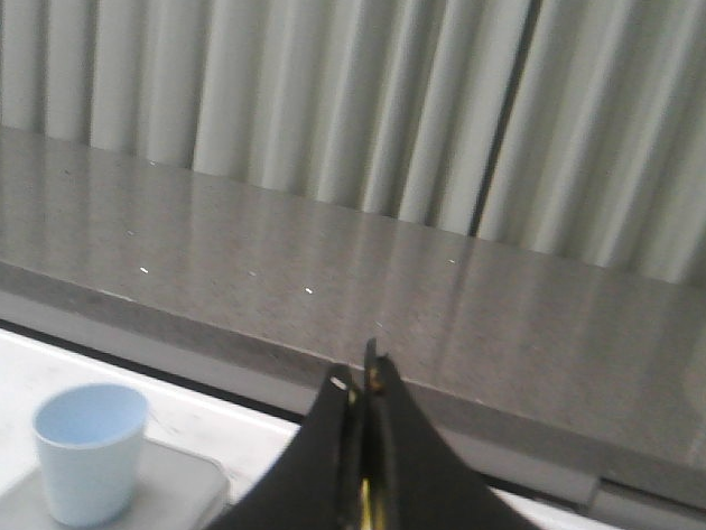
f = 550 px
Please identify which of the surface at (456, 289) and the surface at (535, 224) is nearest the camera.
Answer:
surface at (456, 289)
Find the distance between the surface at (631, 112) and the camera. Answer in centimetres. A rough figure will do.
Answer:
102
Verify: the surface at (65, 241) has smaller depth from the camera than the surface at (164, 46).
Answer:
yes
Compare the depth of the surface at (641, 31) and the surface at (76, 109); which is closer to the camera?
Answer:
surface at (641, 31)
